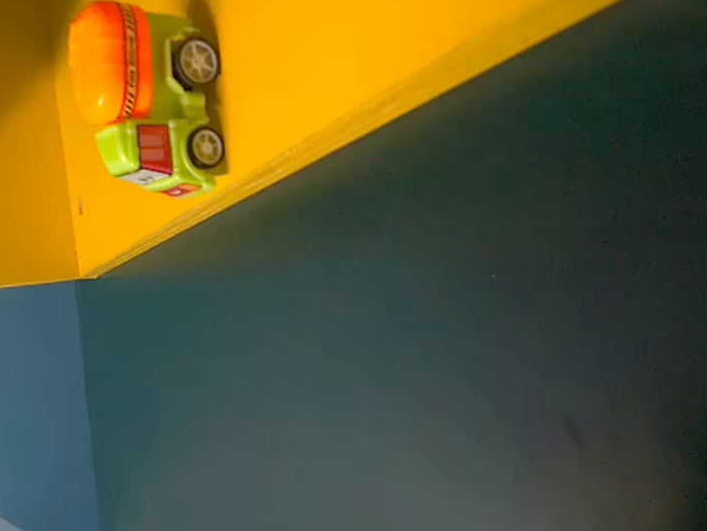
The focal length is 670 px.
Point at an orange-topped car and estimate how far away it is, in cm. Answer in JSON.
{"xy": [145, 61], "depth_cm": 17.9}
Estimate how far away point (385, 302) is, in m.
0.149
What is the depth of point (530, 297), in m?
0.114
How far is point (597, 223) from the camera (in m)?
0.101
